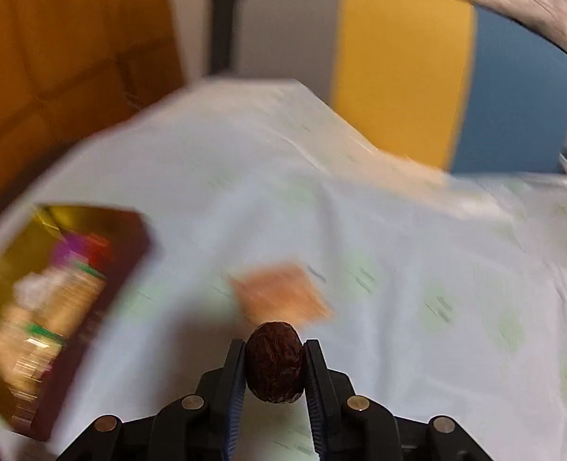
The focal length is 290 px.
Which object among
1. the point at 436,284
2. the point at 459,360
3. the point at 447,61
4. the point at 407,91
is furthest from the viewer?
the point at 407,91

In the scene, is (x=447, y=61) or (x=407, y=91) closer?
(x=447, y=61)

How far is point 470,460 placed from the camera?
0.148 ft

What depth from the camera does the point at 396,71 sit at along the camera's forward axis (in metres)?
0.690

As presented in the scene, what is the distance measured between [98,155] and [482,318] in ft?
2.392

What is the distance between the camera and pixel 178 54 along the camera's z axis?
3.986ft

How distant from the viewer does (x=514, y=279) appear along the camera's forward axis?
0.892 feet

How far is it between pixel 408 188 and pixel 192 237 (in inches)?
21.96

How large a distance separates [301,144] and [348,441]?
54.9cm

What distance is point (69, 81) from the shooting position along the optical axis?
744 millimetres

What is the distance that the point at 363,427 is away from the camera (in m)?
0.064

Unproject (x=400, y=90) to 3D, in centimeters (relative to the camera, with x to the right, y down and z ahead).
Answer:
(33.6, -41.4, 71.6)

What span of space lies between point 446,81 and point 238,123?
0.584m

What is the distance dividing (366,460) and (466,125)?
87.6 cm

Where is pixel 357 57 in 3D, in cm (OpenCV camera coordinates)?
(21.6, -51.6, 71.8)

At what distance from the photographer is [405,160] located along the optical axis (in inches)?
31.18

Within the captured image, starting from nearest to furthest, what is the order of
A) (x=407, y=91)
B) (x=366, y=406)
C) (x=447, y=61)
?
(x=366, y=406)
(x=447, y=61)
(x=407, y=91)

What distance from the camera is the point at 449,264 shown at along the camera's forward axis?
29.1cm

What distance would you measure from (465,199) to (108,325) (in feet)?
2.519

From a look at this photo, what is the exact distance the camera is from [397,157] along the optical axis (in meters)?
0.805

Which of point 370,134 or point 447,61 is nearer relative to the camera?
point 447,61

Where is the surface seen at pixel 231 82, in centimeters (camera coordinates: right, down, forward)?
(-15.5, -46.5, 80.3)

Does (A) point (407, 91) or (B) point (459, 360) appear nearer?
(B) point (459, 360)
